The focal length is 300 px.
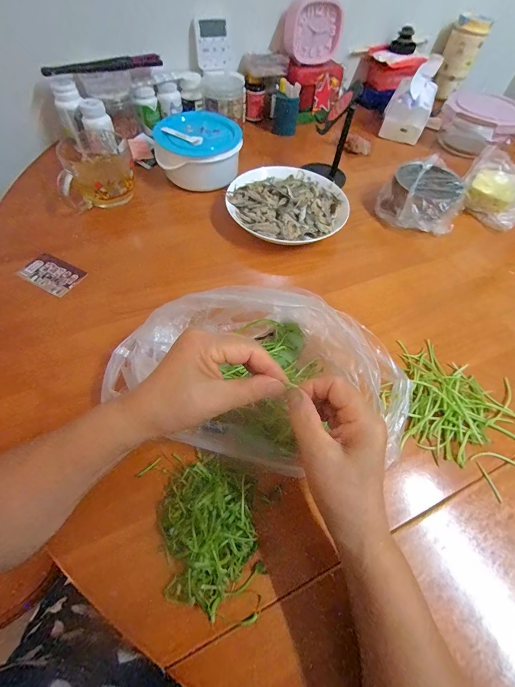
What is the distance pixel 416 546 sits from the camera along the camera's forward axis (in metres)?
0.284

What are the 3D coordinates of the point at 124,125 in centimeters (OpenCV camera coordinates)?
(-27.3, -44.8, 61.2)

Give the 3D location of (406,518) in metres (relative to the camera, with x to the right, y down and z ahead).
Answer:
(0.148, 0.173, 0.295)

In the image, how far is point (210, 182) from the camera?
0.553m

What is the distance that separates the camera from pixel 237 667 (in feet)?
0.789

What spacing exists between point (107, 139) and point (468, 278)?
690 mm

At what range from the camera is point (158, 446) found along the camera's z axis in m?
0.315

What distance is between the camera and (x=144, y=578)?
10.33 inches

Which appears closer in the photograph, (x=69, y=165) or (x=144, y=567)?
(x=144, y=567)

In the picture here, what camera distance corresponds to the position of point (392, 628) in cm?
19.2

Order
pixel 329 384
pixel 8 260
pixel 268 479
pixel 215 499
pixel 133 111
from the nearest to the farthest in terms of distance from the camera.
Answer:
pixel 329 384 < pixel 215 499 < pixel 268 479 < pixel 8 260 < pixel 133 111

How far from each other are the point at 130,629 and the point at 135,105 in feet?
2.692

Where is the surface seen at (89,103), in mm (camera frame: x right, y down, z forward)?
(-306, -439, 544)

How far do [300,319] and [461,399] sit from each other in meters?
0.214

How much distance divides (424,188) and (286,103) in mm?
383

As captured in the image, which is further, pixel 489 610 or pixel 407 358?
pixel 407 358

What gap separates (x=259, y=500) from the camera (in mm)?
295

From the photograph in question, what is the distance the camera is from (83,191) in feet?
1.597

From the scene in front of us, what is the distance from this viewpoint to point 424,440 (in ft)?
1.101

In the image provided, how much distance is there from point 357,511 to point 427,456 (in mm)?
171

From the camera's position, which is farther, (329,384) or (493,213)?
(493,213)

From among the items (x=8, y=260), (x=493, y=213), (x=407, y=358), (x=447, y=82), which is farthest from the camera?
(x=447, y=82)

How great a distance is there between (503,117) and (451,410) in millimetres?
675
